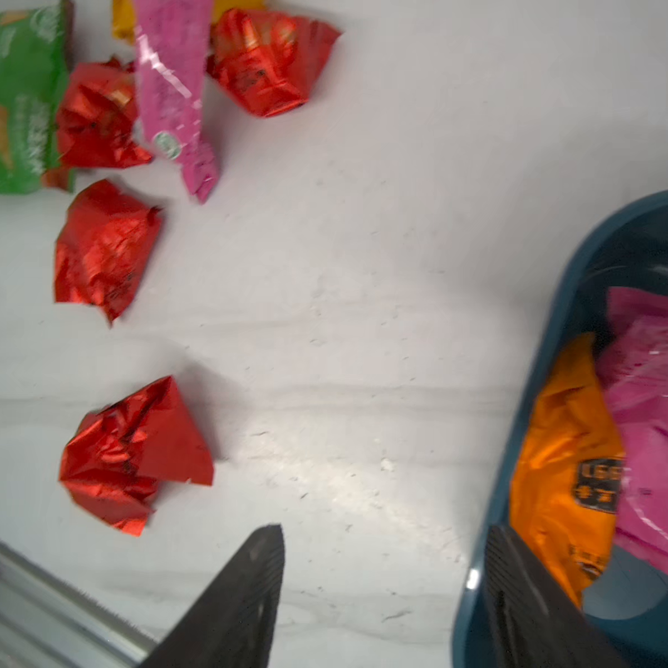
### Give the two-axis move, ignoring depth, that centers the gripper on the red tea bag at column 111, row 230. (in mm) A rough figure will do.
Left 186 millimetres; up 34 millimetres.

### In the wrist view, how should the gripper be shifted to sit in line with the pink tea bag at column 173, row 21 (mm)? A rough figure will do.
Left 115 millimetres; up 137 millimetres.

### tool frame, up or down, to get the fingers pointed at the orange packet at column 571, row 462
Down.

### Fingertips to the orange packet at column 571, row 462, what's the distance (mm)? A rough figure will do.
~102 millimetres.

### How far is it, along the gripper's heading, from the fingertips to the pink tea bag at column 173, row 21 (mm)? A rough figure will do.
~182 millimetres.

